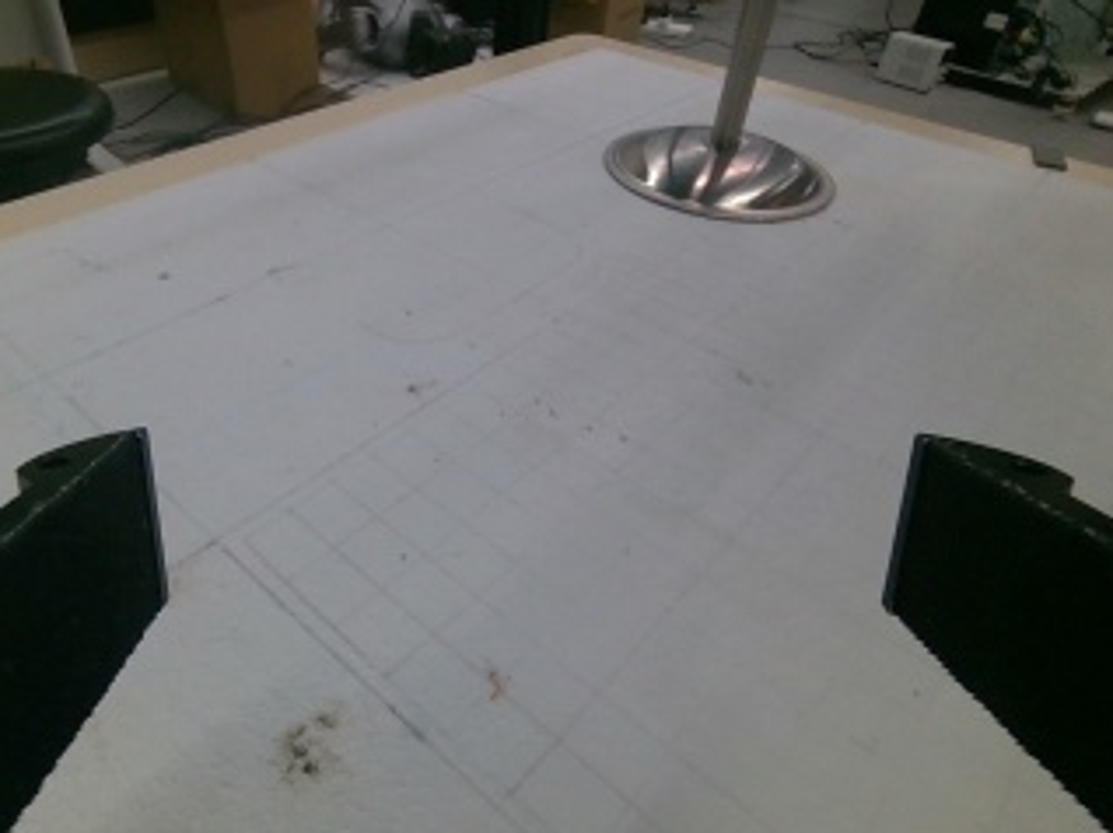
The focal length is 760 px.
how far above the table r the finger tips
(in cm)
12.2 centimeters
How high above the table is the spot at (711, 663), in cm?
0.0 centimeters
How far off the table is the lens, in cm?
20.0 centimeters
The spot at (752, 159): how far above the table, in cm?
1.6 centimeters
